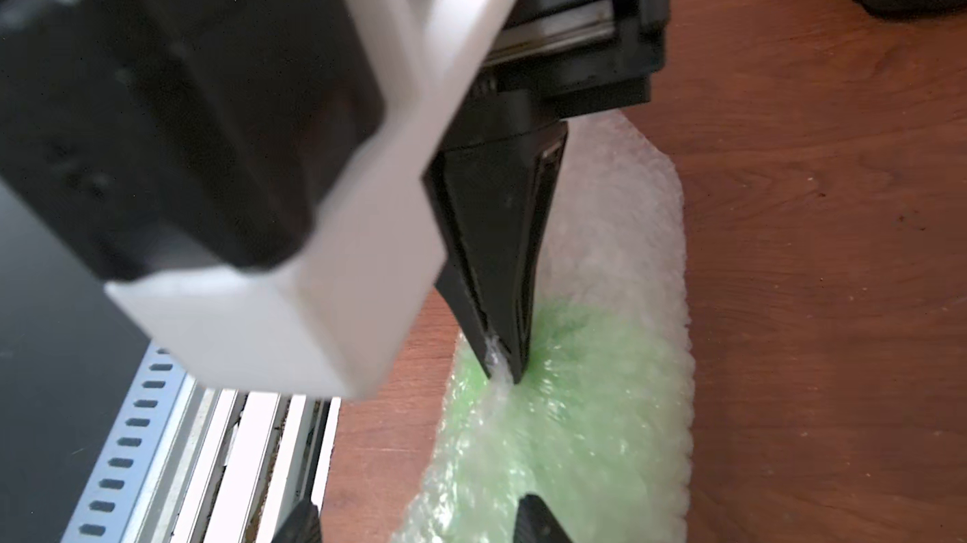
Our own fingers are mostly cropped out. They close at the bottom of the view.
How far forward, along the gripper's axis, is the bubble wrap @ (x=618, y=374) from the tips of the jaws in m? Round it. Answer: Something like 0.06 meters.
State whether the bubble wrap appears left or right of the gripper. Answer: From what I can see, right.
